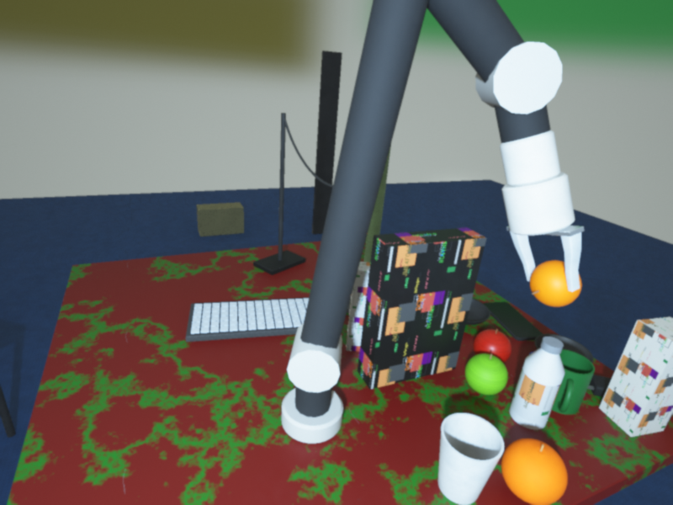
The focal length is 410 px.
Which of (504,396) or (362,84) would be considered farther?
(504,396)

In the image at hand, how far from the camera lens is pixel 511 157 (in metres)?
0.504

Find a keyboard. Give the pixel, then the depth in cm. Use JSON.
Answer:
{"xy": [245, 319], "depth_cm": 89.7}

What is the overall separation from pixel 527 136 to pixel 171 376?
681mm

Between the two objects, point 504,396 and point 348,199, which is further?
point 504,396

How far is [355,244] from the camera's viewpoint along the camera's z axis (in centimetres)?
52.2

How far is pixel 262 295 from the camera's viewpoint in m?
1.025

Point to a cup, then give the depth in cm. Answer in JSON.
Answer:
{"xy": [473, 443], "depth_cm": 58.9}

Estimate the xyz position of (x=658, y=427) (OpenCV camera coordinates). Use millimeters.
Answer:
(545, 296, 703)

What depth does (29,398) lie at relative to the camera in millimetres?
1825

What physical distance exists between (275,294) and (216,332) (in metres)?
0.217

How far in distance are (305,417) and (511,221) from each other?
0.411 metres

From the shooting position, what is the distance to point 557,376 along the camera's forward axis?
65.1cm

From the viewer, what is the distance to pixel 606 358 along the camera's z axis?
2.428 metres

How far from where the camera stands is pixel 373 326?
27.95 inches

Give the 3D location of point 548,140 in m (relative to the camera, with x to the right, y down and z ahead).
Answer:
(0.249, -0.132, 0.487)

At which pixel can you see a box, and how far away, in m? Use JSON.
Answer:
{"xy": [417, 303], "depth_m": 0.709}

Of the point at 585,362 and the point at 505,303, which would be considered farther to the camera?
the point at 505,303

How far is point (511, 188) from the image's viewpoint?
51.5 centimetres

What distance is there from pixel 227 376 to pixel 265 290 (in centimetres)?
32.3
